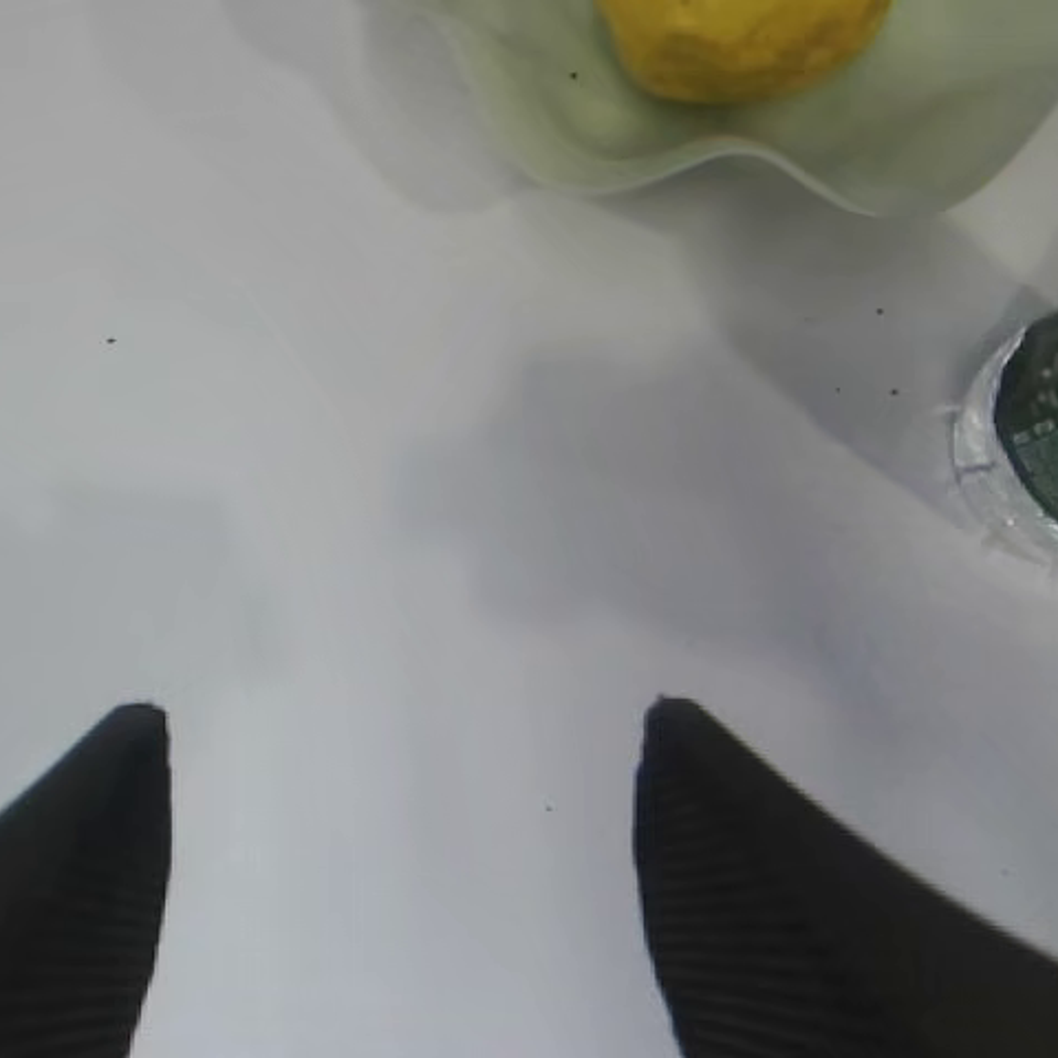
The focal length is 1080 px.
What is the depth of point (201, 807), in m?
0.252
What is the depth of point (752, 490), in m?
0.264
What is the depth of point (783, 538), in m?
0.261
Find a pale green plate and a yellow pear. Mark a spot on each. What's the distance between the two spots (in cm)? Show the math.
Pale green plate: at (902, 133), depth ≈ 26.1 cm
Yellow pear: at (686, 49), depth ≈ 25.1 cm
Difference in the image plane ≈ 5.7 cm
Depth difference = 26.1 − 25.1 = 1.0 cm
Straight-line distance = √(difference in the image plane² + depth difference²) = √(5.7² + 1.0²) = 5.8 cm
